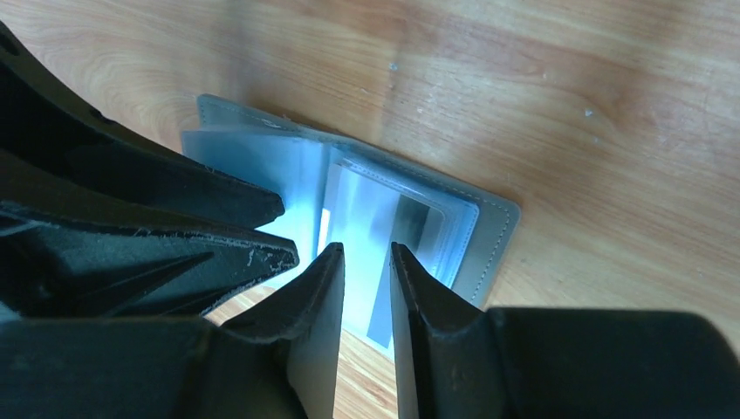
my fingertips and the grey card holder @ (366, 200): how far apart? A rough figure will do.
0.03m
